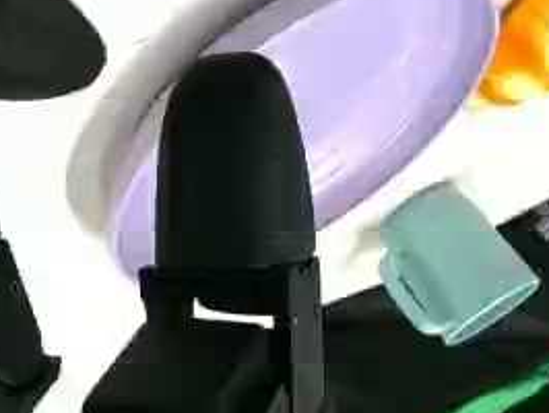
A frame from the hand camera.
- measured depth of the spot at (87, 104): 29 cm
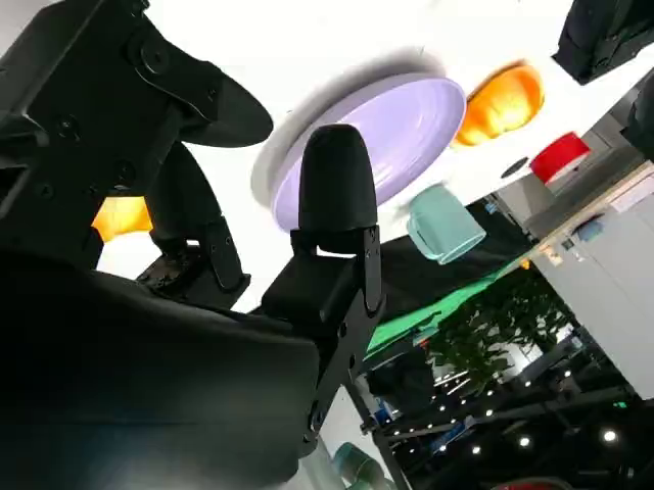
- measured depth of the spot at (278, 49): 23 cm
